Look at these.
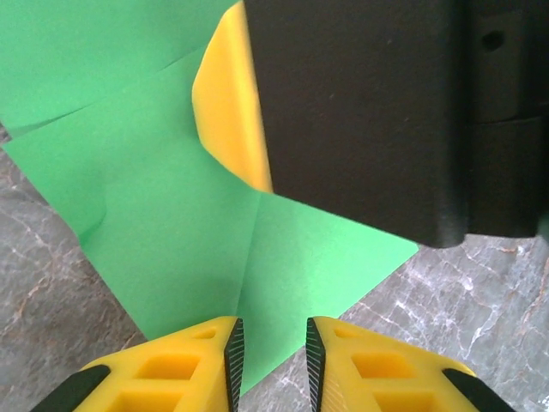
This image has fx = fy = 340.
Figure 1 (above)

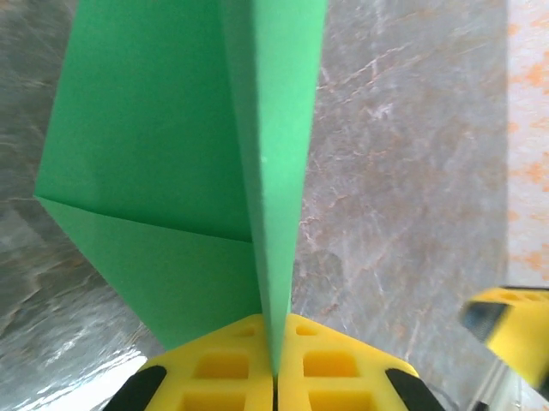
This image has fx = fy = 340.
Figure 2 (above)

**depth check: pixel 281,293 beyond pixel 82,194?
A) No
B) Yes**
A

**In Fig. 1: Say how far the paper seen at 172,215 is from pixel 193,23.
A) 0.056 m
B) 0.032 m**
A

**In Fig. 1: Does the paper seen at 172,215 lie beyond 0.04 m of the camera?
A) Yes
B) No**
A

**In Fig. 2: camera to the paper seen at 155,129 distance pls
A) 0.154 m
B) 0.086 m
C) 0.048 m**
B

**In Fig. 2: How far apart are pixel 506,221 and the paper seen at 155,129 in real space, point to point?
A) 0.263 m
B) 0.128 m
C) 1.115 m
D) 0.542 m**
D

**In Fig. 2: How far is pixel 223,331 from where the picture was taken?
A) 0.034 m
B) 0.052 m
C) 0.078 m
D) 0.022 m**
C

